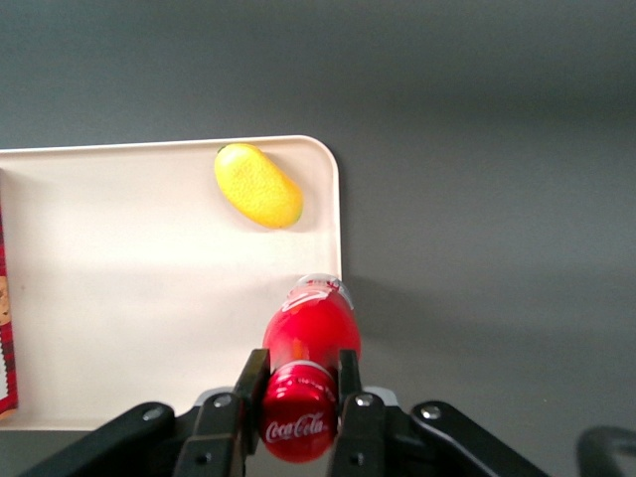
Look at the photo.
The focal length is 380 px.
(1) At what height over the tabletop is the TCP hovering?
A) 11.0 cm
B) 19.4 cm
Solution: B)
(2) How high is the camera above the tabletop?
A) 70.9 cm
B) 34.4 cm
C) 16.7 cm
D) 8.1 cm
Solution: B)
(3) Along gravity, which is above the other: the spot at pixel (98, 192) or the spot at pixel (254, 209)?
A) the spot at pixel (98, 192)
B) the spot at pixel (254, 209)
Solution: B)
